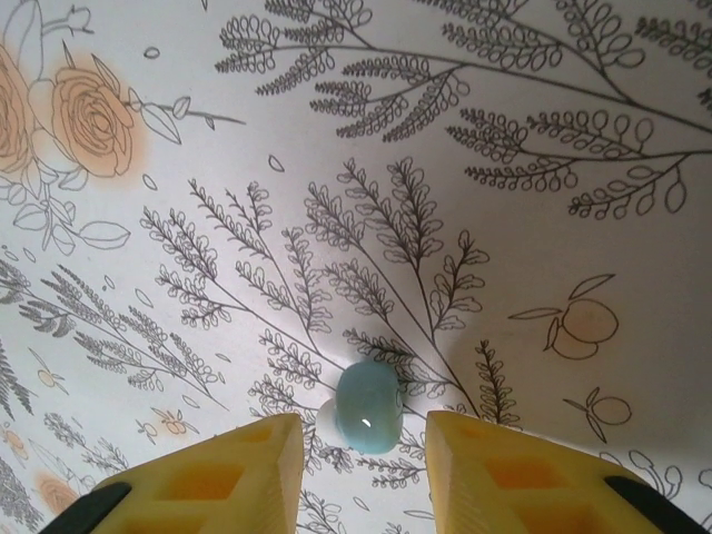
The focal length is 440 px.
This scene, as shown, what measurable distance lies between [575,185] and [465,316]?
0.033 meters

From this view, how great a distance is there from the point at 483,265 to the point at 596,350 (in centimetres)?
2.7

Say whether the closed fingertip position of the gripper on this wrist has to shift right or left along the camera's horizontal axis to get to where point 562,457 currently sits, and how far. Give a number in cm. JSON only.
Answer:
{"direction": "right", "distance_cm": 3.1}

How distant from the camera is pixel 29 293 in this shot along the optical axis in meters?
0.149

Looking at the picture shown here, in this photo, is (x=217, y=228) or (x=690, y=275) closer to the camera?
(x=690, y=275)

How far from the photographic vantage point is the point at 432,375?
0.321 feet

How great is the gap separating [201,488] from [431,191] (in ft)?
0.214

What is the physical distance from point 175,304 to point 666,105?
118 mm

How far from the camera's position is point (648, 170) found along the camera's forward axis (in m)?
0.067

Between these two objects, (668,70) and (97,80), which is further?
(97,80)

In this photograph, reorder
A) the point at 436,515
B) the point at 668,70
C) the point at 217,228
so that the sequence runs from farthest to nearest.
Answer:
1. the point at 217,228
2. the point at 436,515
3. the point at 668,70

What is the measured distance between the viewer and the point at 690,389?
0.255 ft

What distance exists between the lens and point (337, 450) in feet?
0.394

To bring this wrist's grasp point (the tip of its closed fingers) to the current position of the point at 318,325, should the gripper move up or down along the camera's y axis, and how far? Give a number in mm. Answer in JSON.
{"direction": "up", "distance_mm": 21}

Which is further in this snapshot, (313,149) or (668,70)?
(313,149)

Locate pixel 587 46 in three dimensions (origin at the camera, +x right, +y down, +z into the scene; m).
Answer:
(0.034, -0.033, 0.064)

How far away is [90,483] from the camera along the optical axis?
0.192 metres

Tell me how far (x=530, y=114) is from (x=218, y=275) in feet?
0.263

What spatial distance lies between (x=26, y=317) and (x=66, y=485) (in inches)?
3.92

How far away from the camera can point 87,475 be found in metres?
0.190

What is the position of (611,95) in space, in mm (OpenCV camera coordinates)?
(38, -26, 65)

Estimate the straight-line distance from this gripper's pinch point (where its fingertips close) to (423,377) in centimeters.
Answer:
1.8

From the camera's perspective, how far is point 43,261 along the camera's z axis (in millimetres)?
138

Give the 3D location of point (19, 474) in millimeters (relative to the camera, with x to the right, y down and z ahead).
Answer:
(-174, 106, 220)

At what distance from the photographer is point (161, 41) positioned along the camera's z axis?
90 mm

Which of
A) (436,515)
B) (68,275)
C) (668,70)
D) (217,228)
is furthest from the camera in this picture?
(68,275)

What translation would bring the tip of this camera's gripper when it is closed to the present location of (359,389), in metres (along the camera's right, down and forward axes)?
(-0.001, -0.009, 0.001)
